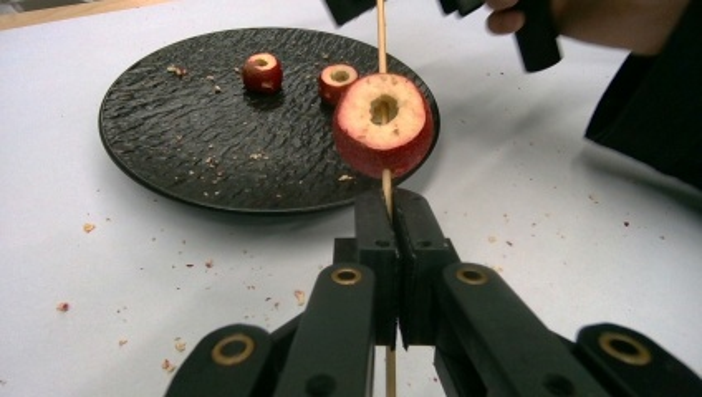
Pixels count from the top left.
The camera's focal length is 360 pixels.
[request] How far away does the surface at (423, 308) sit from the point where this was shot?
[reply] ~77 mm.
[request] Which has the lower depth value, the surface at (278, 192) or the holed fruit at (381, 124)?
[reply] The holed fruit at (381, 124).
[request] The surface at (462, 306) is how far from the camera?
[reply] ~61 mm.
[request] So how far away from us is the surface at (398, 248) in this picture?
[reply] ~87 mm.
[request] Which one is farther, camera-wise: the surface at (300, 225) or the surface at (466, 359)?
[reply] The surface at (300, 225).
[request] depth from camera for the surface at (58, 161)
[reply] ~205 mm.
